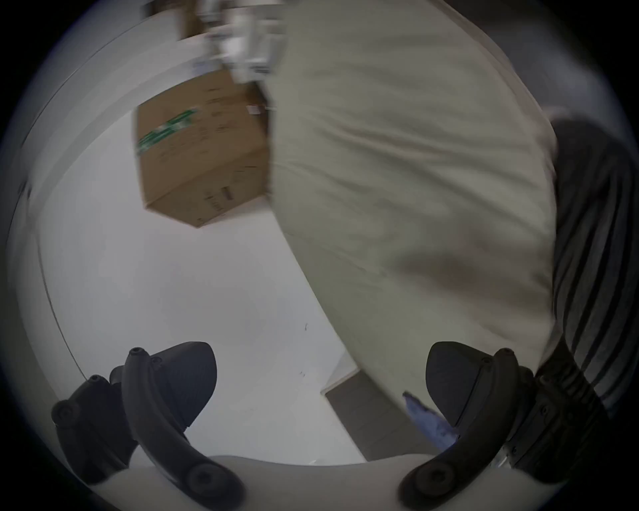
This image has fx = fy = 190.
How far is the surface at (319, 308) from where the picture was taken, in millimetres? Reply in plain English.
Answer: Roughly 1269mm from the viewpoint.
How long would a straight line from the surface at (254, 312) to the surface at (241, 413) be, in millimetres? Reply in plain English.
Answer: Somewhere around 866mm.
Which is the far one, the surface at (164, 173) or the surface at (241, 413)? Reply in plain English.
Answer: My answer is the surface at (241, 413).
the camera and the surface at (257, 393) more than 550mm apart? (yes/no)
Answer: Yes.
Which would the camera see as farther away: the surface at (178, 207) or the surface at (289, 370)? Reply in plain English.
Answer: The surface at (289, 370), it's more distant.
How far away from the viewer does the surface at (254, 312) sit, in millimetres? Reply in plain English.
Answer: Estimated at 1129mm.
